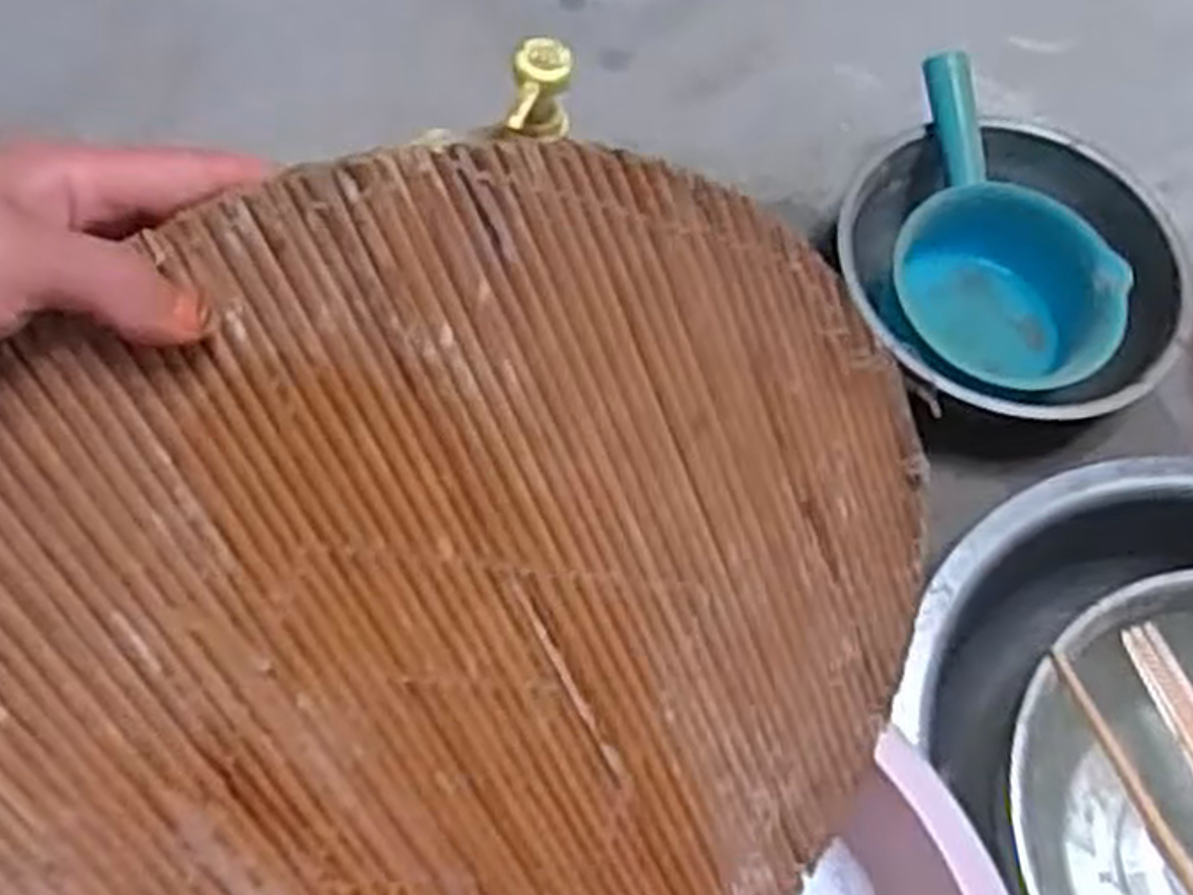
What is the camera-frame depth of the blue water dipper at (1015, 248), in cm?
82.9
